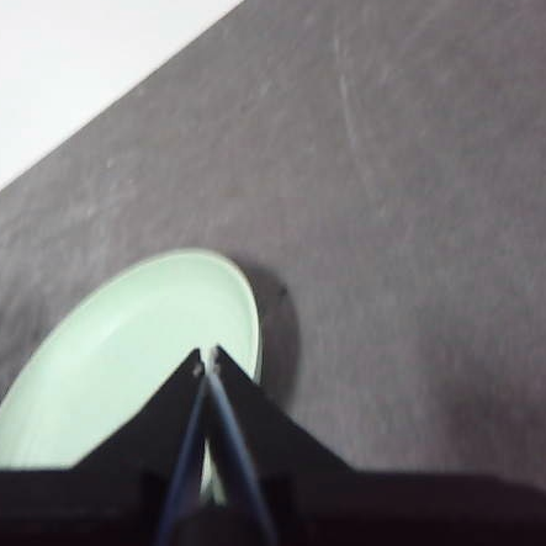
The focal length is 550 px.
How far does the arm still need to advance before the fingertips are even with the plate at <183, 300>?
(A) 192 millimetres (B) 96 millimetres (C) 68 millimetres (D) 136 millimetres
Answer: A
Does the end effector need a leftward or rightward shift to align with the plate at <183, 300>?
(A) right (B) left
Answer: B
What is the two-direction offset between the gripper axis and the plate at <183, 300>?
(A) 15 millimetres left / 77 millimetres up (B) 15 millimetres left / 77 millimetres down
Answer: B
